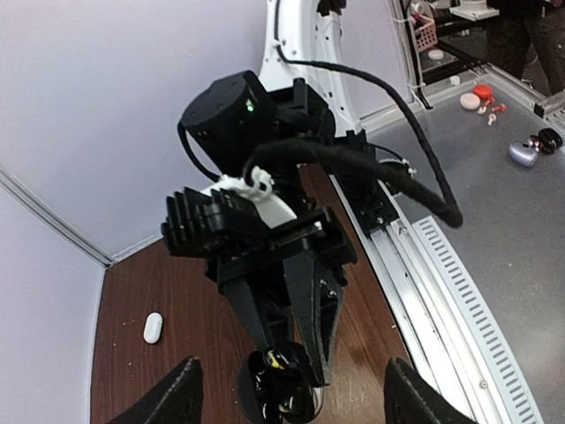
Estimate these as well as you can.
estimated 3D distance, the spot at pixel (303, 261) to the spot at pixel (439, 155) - 48.5 cm
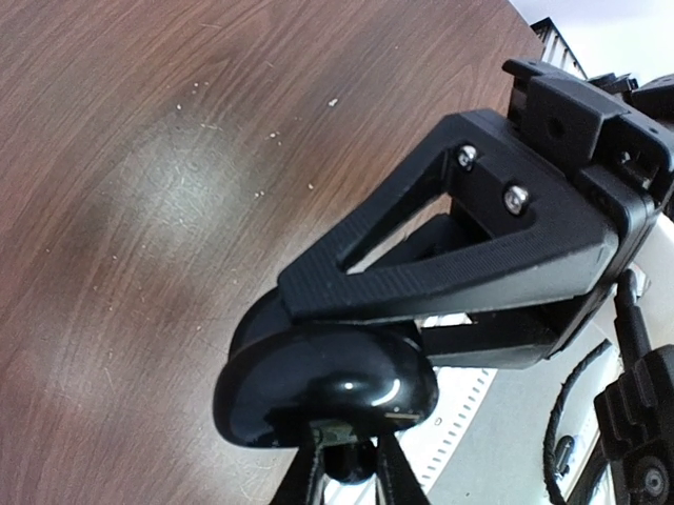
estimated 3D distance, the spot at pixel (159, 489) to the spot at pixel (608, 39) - 83.1 cm
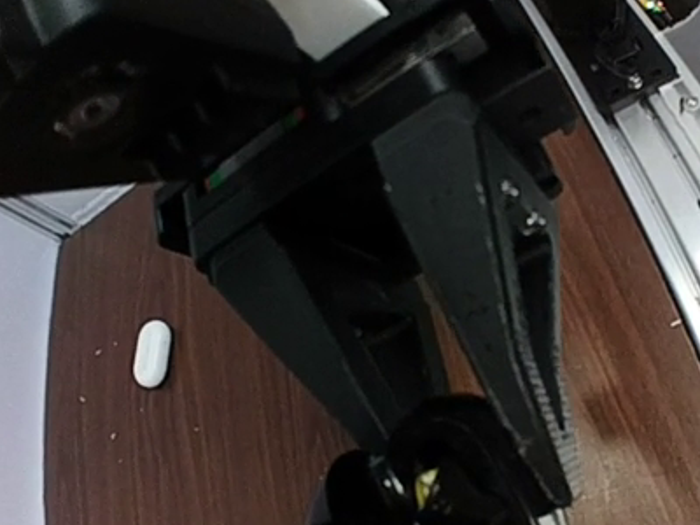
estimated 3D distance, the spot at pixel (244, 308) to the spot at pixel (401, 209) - 4.1 cm
